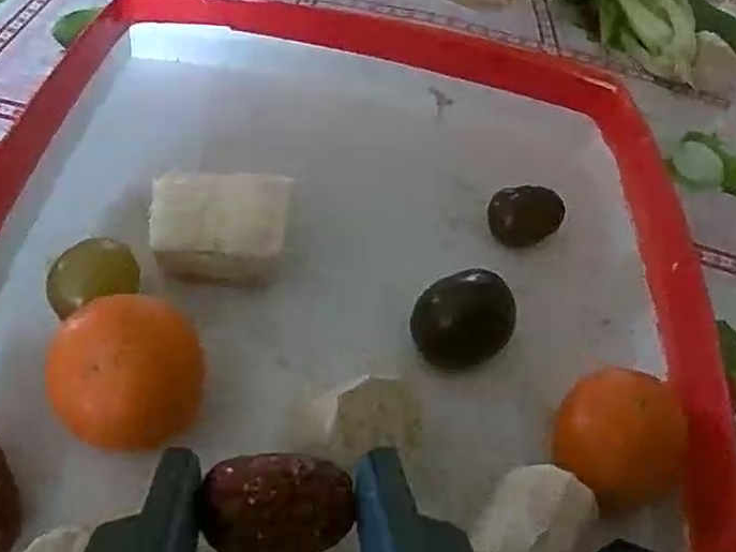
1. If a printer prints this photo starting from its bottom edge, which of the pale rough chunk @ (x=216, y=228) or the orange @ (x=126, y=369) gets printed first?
the orange
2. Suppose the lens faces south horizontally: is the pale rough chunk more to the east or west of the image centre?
east
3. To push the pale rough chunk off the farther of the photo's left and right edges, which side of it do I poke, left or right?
left
